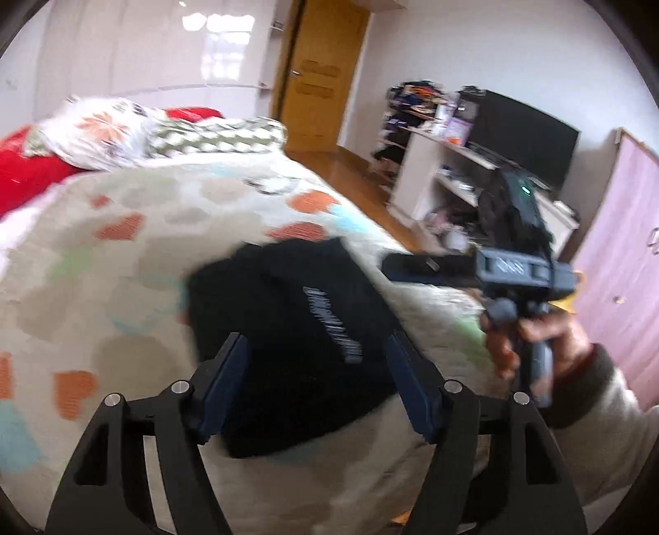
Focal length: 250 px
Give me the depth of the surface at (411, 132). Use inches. The surface at (411, 132) is at a depth of 70.3 in.
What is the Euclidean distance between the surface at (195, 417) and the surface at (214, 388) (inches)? The distance of the surface at (195, 417) from the surface at (214, 388) is about 0.6 in.
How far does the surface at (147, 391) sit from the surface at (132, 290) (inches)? Measured point to point, the surface at (132, 290) and the surface at (147, 391) are 5.2 in apart.
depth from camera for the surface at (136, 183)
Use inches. The picture puts the surface at (136, 183) at a depth of 16.9 in.
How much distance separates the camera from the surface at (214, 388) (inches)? In camera coordinates, the surface at (214, 388) has a depth of 3.0 in.
